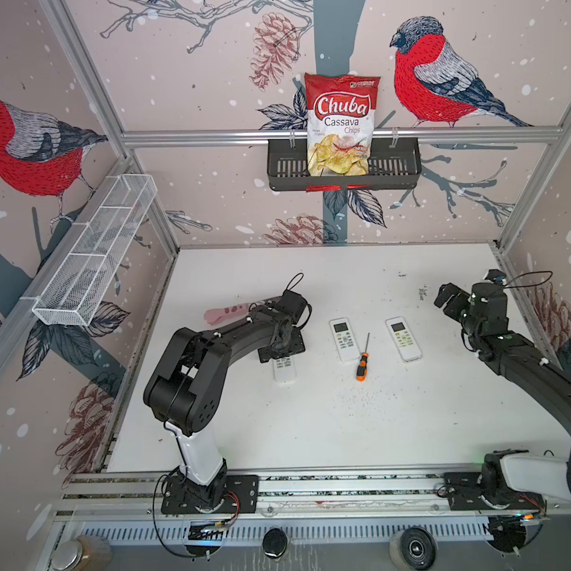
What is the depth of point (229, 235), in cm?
124.8
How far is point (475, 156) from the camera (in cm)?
102.9
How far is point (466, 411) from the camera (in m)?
0.862
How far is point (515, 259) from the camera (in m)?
1.234
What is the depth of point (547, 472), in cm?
53.2
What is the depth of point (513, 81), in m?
0.860
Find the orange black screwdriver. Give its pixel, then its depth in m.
(361, 370), 0.916 m
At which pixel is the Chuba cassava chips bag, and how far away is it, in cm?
(341, 110), 84.1 cm
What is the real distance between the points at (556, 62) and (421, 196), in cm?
46.3
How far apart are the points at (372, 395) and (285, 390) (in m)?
0.224
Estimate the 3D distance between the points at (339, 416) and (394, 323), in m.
0.309
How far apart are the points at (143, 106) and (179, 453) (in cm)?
84.6
